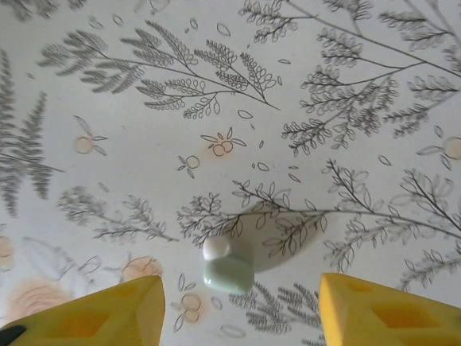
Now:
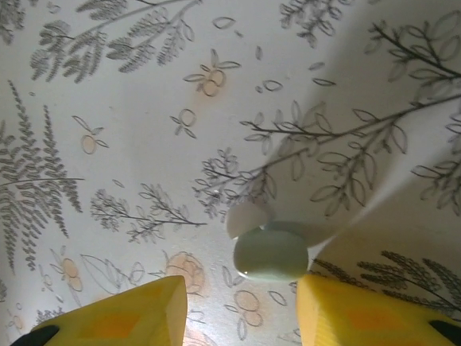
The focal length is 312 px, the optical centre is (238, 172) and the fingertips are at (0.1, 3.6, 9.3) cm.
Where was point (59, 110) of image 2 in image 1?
[59, 104]
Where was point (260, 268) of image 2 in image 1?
[222, 281]
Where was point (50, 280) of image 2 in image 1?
out of view
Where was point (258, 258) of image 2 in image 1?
[224, 275]
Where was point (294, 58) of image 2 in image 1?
[282, 157]
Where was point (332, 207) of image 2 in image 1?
[274, 251]
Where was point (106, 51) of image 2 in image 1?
[138, 84]
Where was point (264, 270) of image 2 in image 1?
[224, 283]
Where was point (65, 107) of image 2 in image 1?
[69, 105]
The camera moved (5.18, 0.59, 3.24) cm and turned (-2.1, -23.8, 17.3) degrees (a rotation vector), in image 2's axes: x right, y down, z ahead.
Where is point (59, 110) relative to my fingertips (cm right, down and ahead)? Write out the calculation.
Same point in image 1: (59, 104)
Lens distortion: small
With the camera's turn undone = (59, 104) rotated by (2.1, 23.8, -17.3) degrees = (191, 133)
Shift in x = 191 − 59 = 132 px
Pixels from centre = 191 − 238 = -47 px
Depth = (focal length × move right − pixels from centre × move ahead) / shift = (312 × 5.18 − (-47) × 3.24) / 132 = (1616.16 − (-152.28)) / 132 = 1768.44 / 132 = 13.4 cm
Right of the camera = (x − centre x) × depth / focal length = (59 − 238) × 13.4 / 312 = -7.7 cm
Down from the camera = (y − centre y) × depth / focal length = (110 − 172) × 13.4 / 312 = -2.7 cm
Offset = (right, down, depth) − fingertips = (-7.7, -2.7, 13.4) − (0.1, 3.6, 9.3) = (-7.8, -6.3, 4.1) cm
If I closed now, would that point be between the fingertips? no
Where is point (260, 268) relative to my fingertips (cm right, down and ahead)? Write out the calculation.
Same point in image 1: (222, 281)
Lens distortion: small
With the camera's turn undone = (222, 281) rotated by (2.1, 23.8, -17.3) degrees = (390, 257)
Shift in x = 390 − 260 = 130 px
Pixels from centre = 390 − 238 = 152 px
Depth = (focal length × move right − pixels from centre × move ahead) / shift = (312 × 5.18 − 152 × 3.24) / 130 = (1616.16 − 492.48) / 130 = 1123.68 / 130 = 8.6 cm
Right of the camera = (x − centre x) × depth / focal length = (260 − 238) × 8.6 / 312 = 0.6 cm
Down from the camera = (y − centre y) × depth / focal length = (268 − 172) × 8.6 / 312 = 2.6 cm
Offset = (right, down, depth) − fingertips = (0.6, 2.6, 8.6) − (0.1, 3.6, 9.3) = (0.5, -1.0, -0.7) cm
If I closed now, would that point be between the fingertips? maybe
